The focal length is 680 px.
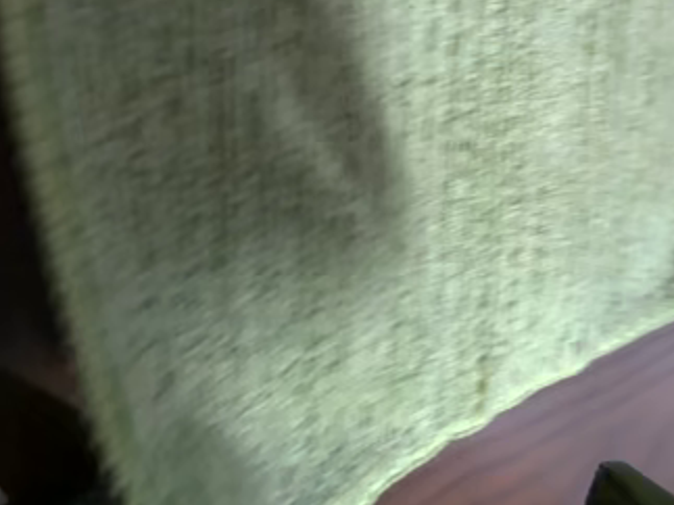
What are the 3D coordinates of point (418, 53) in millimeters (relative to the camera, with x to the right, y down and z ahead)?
(14, -35, 117)

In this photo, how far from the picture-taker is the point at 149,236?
89mm

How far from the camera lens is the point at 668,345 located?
25.9 cm

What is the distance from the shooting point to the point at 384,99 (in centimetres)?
11.4

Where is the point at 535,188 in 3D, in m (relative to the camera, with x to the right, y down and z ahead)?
(0.045, -0.014, 0.152)

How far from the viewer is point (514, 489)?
191mm

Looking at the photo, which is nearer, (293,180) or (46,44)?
(46,44)

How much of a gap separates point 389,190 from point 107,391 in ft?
0.195

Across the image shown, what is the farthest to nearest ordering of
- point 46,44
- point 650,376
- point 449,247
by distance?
point 650,376 → point 449,247 → point 46,44

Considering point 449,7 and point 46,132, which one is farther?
point 449,7

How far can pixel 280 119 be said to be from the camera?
0.104 m

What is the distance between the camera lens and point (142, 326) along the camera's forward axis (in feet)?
0.287

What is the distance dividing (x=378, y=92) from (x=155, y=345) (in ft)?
0.181

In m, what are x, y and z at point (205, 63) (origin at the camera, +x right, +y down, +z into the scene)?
(-0.018, -0.026, 0.093)

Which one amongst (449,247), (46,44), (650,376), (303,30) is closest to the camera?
(46,44)

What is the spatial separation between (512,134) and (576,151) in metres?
0.031

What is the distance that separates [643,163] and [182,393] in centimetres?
15.7

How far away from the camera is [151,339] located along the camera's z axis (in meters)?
0.089

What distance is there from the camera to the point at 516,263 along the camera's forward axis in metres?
0.154

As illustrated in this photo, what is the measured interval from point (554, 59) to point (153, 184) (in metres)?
0.098

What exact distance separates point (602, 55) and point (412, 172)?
0.073 meters

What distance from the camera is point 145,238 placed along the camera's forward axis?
0.290 feet

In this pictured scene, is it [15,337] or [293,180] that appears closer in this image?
[15,337]
